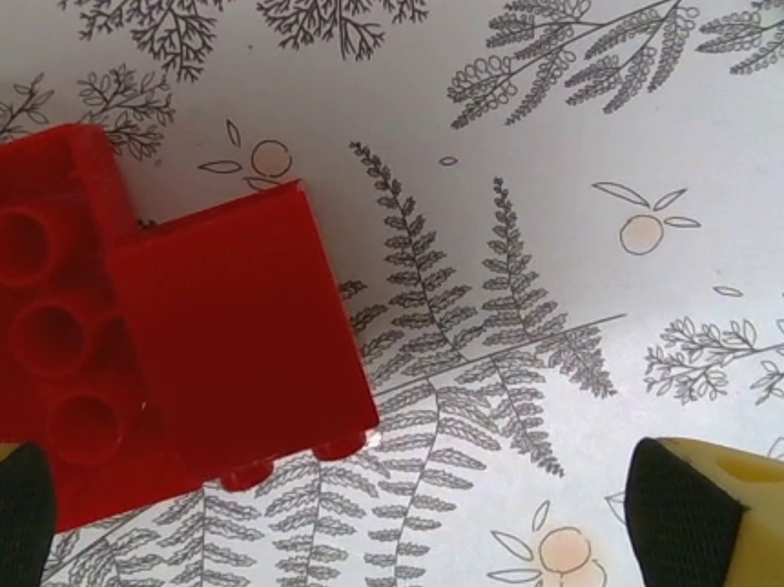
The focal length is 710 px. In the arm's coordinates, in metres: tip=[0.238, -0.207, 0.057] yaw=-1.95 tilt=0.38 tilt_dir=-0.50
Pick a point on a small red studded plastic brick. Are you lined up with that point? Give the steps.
Small red studded plastic brick: pixel (239, 330)
Where the gripper would land: (333, 431)
Error right in the image: about -0.014 m
Error up in the image: about 0.016 m
Image right, in the arm's axes = (cos(yaw), sin(yaw)) = (cos(-1.95), sin(-1.95)) = (-0.370, -0.929)
Image up, in the arm's axes = (-sin(yaw), cos(yaw)) = (0.929, -0.370)
Move = error right * image right + error up * image up = -0.014 * (-0.370, -0.929) + 0.016 * (0.929, -0.370) = (0.020, 0.007) m
Goal = tip + move = (0.238, -0.207) + (0.020, 0.007) = (0.258, -0.200) m
Length of the move = sqrt(0.020^2 + 0.007^2) = 0.021 m
Lined up (within 0.02 m)? 0.021 >= 0.02, so no
